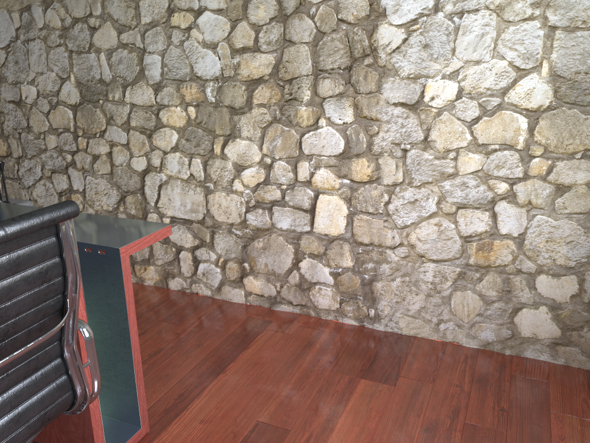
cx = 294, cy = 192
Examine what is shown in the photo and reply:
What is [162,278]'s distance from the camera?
3.09 metres

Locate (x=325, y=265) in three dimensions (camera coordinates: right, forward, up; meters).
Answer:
(0.16, 2.58, -0.36)

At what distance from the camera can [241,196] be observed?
271 cm

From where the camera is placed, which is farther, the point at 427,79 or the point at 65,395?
the point at 427,79

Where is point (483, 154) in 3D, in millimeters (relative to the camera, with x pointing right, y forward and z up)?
(792, 2148, 163)

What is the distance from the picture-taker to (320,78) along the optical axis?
236 cm

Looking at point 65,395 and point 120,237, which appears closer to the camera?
point 65,395

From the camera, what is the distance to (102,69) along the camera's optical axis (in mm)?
2900

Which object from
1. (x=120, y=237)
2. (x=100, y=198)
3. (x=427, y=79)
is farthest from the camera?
(x=100, y=198)

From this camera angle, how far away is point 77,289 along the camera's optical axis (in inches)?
47.0

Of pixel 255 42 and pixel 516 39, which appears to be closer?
pixel 516 39

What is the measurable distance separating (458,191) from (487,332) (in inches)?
26.4

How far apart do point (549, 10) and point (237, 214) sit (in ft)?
5.62

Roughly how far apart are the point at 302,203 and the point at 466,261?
0.82m

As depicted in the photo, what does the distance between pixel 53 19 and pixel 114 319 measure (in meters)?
2.02

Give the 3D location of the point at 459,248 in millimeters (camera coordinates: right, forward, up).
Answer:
(737, 2285, -248)

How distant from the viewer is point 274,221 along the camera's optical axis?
8.73 feet

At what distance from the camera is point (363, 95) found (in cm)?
230

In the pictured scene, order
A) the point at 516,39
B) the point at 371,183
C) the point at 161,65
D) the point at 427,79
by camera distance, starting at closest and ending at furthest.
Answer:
the point at 516,39 < the point at 427,79 < the point at 371,183 < the point at 161,65

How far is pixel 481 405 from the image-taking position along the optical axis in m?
1.97

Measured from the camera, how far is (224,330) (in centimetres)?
258

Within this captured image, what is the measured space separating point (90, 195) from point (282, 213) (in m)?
1.33

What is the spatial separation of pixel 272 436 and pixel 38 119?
245cm
